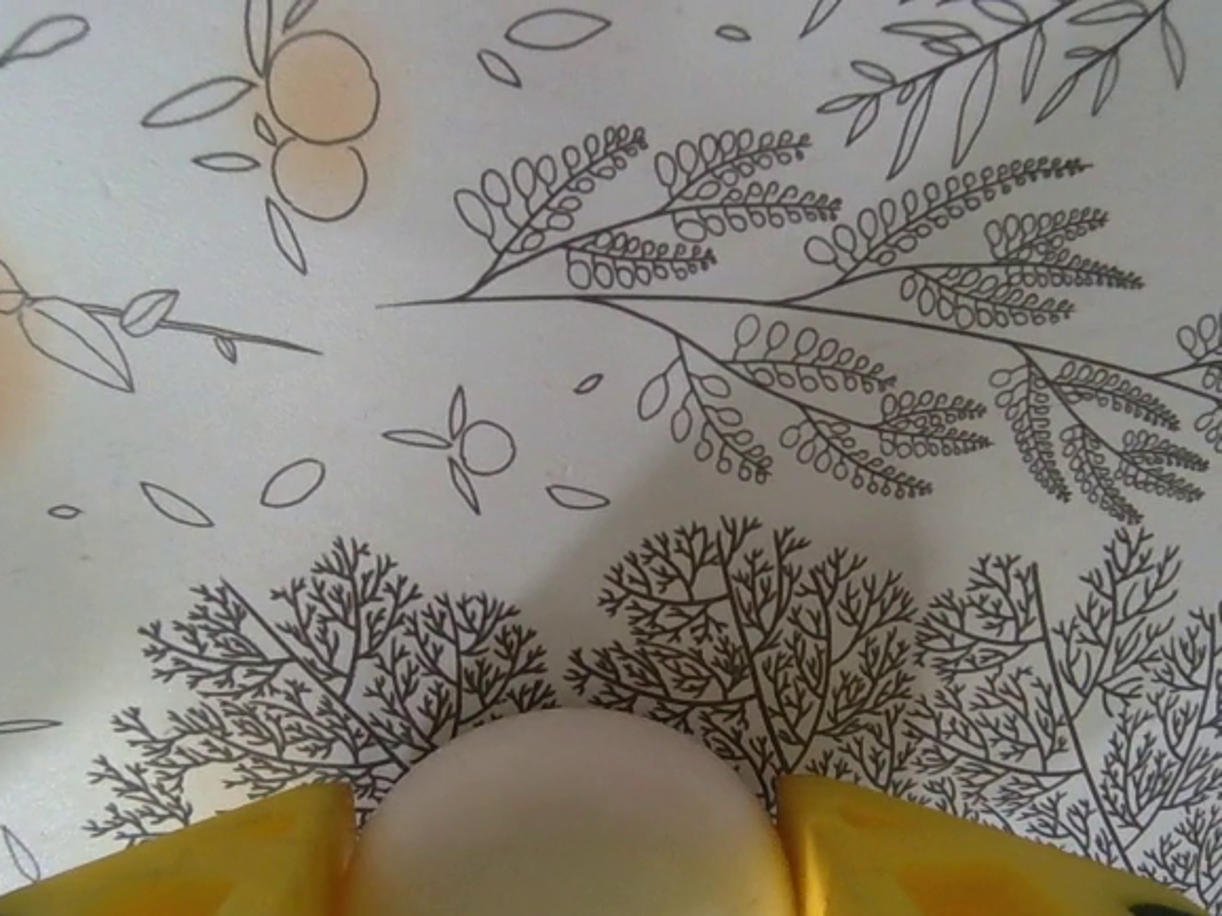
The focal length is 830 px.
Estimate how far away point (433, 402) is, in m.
0.08
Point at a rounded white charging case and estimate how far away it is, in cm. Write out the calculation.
Position in the image: (570, 857)
Edge pixels: (359, 861), (784, 861)
Apparent size = 784 - 359 = 425 px
True size ~ 4.3 cm
Distance from the camera = focal length * true size / apparent size = 830 * 4.3 / 425 = 8.4 cm
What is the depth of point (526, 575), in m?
0.09
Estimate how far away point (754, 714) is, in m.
0.10
